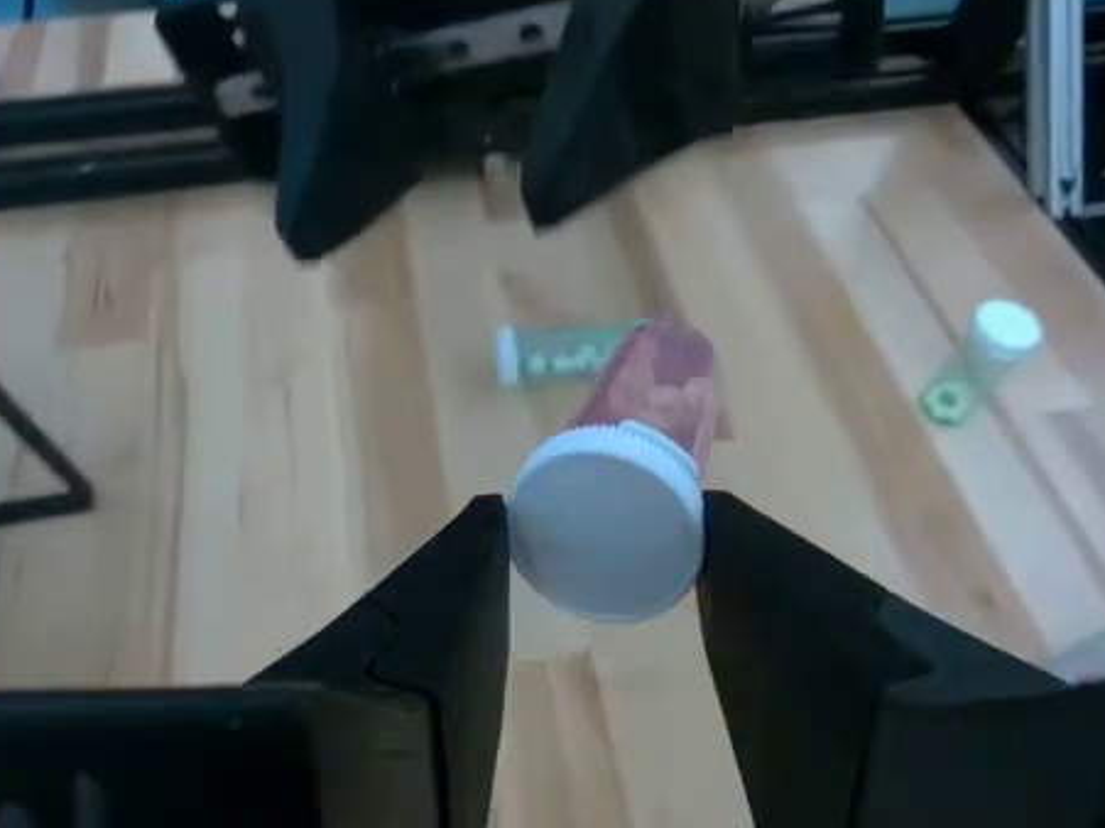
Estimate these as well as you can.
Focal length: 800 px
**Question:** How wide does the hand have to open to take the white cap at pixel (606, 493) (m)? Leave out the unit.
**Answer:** 0.024

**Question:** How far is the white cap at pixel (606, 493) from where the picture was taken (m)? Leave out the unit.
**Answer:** 0.097

